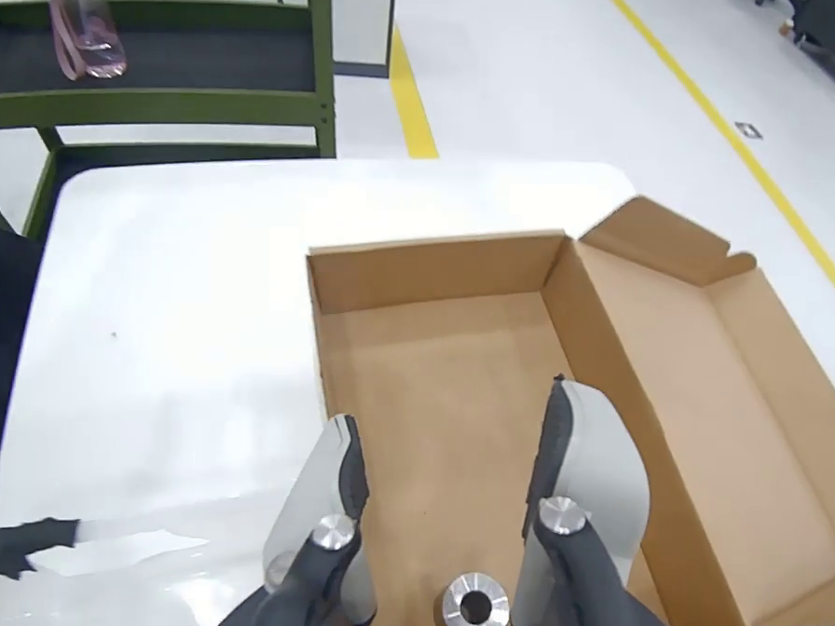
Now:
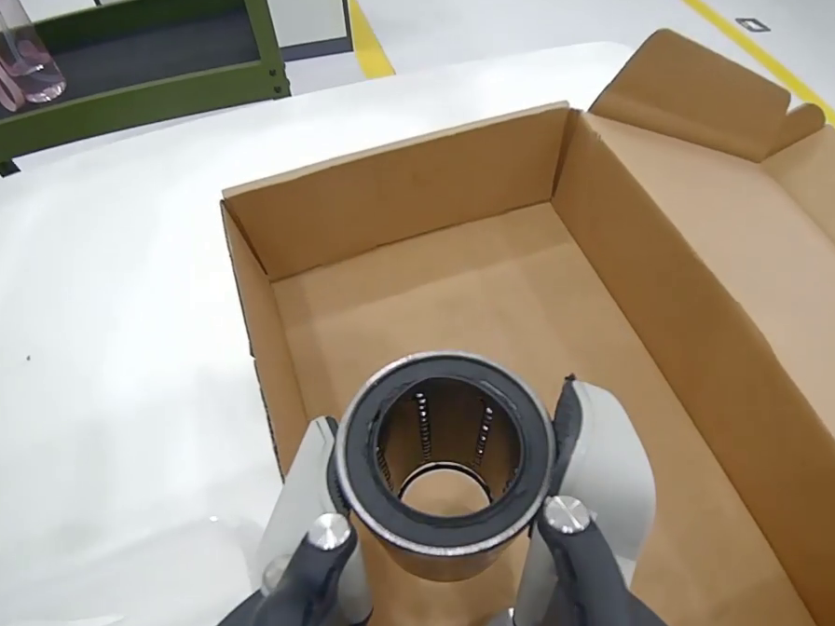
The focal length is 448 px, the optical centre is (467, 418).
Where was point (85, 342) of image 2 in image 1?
[163, 331]
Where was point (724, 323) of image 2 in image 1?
[640, 411]
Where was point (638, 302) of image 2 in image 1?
[590, 381]
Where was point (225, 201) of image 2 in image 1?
[309, 256]
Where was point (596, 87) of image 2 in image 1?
[592, 202]
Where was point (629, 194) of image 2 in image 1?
[595, 307]
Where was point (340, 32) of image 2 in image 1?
[380, 59]
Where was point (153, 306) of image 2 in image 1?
[223, 314]
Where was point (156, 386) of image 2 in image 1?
[220, 378]
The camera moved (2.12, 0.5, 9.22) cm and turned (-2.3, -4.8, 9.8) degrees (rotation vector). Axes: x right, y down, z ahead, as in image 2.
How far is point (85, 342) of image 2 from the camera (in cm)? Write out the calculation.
Match in image 1: (163, 331)
Lens distortion: too large to triangulate
Estimated depth ≈ 27.6 cm
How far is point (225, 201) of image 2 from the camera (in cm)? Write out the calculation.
Match in image 1: (309, 256)
Lens distortion: small
With the camera's turn undone = (309, 256) rotated by (2.3, 4.8, -9.8) degrees = (322, 266)
Parallax in x = 322 − 225 = 97 px
Pixels from centre = 322 − 467 = -145 px
Depth = (focal length × move right − pixels from centre × move ahead) / parallax = (448 × 2.12 − (-145) × 9.22) / 97 = (949.76 − (-1336.9)) / 97 = 2286.66 / 97 = 23.6 cm
